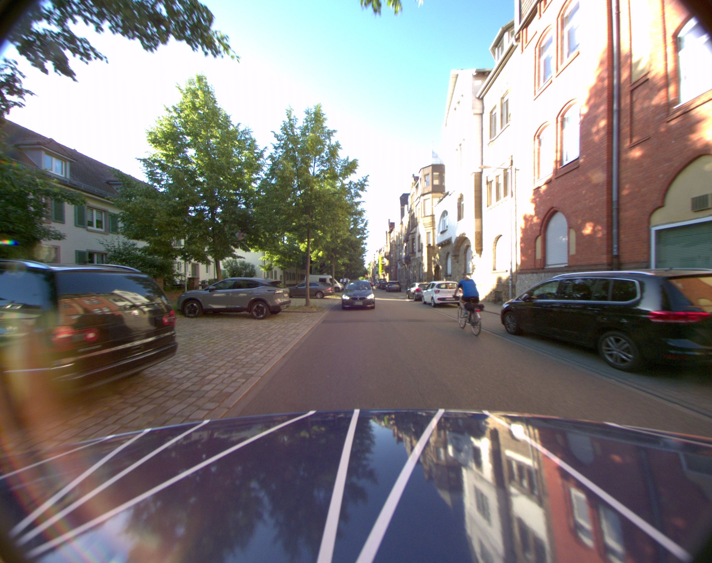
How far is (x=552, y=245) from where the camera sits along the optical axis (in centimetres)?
1017

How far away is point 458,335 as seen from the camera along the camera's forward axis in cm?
760

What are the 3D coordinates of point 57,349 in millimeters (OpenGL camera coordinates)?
(-3012, -657, -2510)

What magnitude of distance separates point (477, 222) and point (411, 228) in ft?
73.2

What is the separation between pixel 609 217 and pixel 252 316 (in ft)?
40.5

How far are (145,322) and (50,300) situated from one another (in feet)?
3.13

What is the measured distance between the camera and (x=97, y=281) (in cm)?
312

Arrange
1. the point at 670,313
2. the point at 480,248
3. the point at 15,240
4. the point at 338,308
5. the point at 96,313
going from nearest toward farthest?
1. the point at 96,313
2. the point at 670,313
3. the point at 15,240
4. the point at 338,308
5. the point at 480,248

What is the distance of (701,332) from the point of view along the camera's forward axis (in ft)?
11.3

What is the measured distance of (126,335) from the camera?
3.11 m

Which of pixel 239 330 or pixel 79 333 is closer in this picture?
pixel 79 333

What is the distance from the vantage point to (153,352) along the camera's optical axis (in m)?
3.50

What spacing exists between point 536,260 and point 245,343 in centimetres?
1182

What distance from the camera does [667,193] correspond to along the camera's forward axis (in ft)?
20.9

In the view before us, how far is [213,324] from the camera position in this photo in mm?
9348

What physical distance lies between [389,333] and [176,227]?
1124cm

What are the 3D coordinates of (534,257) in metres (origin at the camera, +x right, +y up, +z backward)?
(7.72, 1.17, -10.89)

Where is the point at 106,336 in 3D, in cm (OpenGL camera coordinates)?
(-289, -60, -288)

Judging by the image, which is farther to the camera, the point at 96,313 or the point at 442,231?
the point at 442,231

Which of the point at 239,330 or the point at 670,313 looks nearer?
the point at 670,313

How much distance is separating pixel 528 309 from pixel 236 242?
1632 centimetres

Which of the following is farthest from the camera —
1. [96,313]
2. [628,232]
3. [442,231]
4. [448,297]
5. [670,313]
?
[442,231]

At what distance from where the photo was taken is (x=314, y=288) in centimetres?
2164
